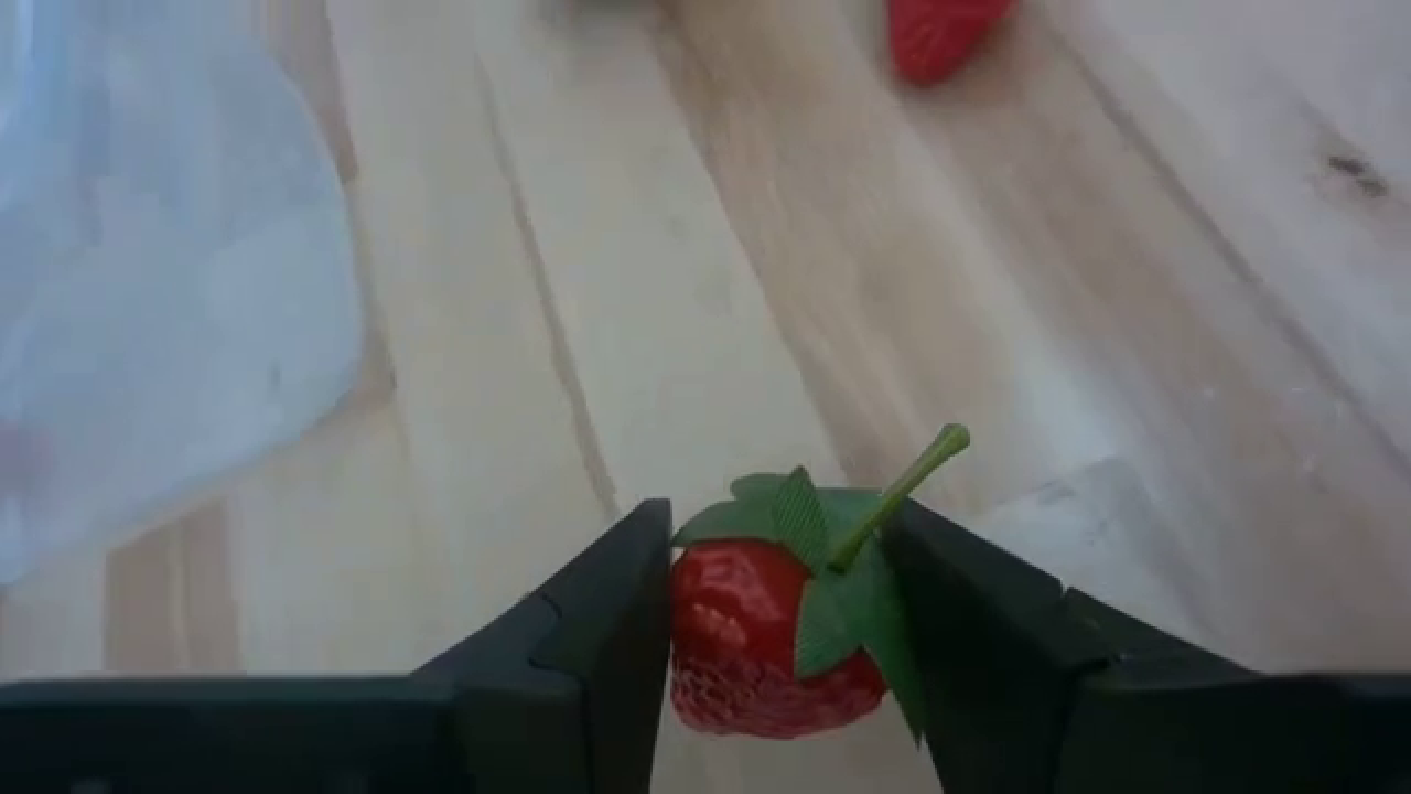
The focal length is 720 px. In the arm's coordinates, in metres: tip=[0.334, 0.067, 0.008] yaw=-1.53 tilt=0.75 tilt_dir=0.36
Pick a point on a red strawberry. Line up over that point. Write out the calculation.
Red strawberry: pixel (770, 636)
Going straight down, the gripper lands at: (779, 522)
Error right in the picture ≈ 0.001 m
Error up in the picture ≈ -0.016 m
Picture right, in the arm's axes = (cos(yaw), sin(yaw)) = (cos(-1.53), sin(-1.53)) = (0.041, -0.999)
Picture up, in the arm's axes = (-sin(yaw), cos(yaw)) = (0.999, 0.041)
Move = error right × picture right + error up × picture up = 0.001 × (0.041, -0.999) + (-0.016) × (0.999, 0.041) = (-0.016, -0.002) m
Goal = tip + move = (0.334, 0.067) + (-0.016, -0.002) = (0.318, 0.065) m
Distance to move = √((-0.016)² + (-0.002)²) = 0.016 m
Lined up before the move (within 0.02 m)? 0.016 < 0.02, so yes
